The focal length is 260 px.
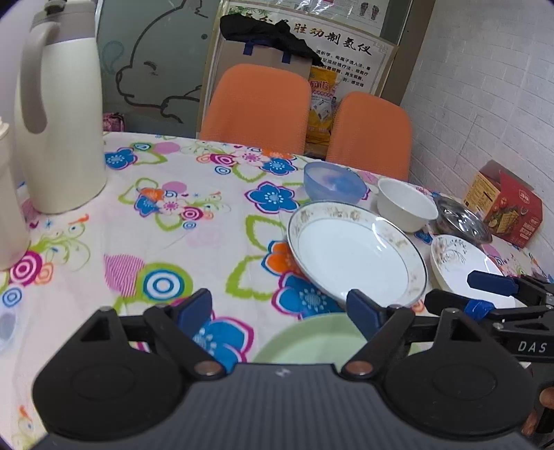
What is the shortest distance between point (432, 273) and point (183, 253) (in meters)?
0.32

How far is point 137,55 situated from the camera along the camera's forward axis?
1.01m

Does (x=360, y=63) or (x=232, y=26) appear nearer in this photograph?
(x=232, y=26)

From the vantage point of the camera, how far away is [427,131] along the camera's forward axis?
1039mm

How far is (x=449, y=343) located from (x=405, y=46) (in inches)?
61.37

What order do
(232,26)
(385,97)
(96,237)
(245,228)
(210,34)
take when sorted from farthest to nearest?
(385,97) → (210,34) → (232,26) → (245,228) → (96,237)

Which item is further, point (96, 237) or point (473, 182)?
point (473, 182)

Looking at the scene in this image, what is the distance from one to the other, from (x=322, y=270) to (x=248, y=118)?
72.1 cm

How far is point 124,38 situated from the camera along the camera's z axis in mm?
922

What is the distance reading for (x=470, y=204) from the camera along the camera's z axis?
55.9cm

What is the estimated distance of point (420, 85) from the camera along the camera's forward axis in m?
1.08

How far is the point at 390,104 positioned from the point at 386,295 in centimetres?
92.2

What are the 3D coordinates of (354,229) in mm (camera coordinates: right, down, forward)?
(94, -1, 344)

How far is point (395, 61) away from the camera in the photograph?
3.647 ft

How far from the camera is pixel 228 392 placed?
5.0 centimetres

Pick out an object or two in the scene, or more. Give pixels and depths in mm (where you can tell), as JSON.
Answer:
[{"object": "cream thermos jug", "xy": [59, 121]}, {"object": "red carton", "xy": [506, 208], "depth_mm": 460}, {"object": "cream bottle", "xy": [10, 208]}, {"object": "pale green plate", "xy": [312, 341], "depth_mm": 206}]

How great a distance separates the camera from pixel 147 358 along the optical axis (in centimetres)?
5.7

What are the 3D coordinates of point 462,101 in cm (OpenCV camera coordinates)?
(74.2, -54.2, 79.7)
